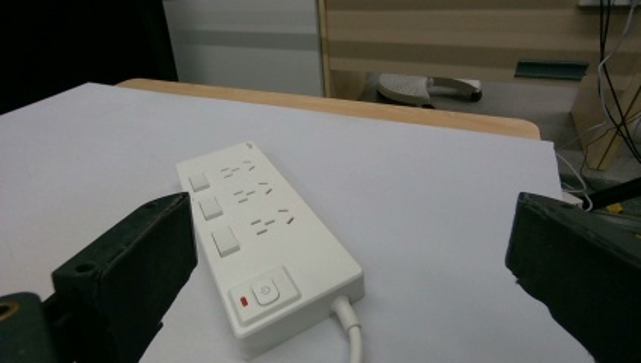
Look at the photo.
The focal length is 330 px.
**How much distance separates the camera from the power strip @ (283, 266)?
[A] 21.4 centimetres
[B] 14.9 centimetres**
A

**need width of the power strip @ (283, 266)
[A] 5.7 centimetres
[B] 3.9 centimetres
[C] 8.2 centimetres**
C

